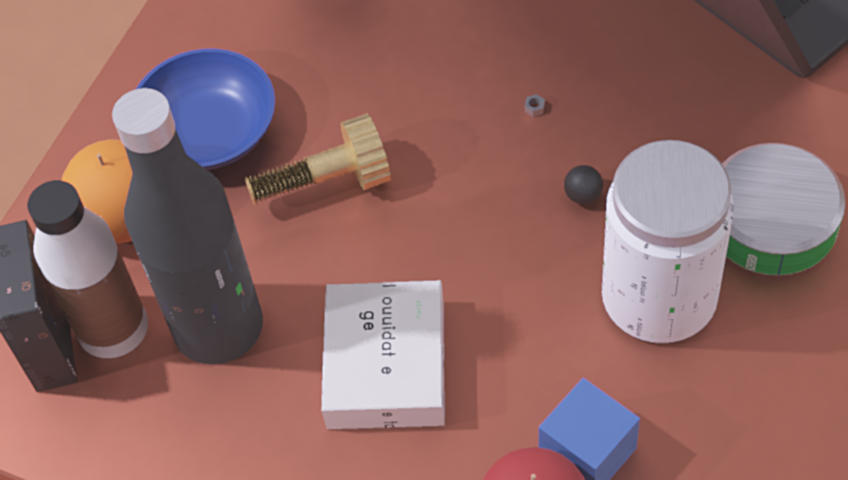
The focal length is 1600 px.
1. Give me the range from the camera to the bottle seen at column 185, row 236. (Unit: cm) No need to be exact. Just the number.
90
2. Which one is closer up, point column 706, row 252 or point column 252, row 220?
point column 706, row 252
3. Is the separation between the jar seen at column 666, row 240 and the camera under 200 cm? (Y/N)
Y
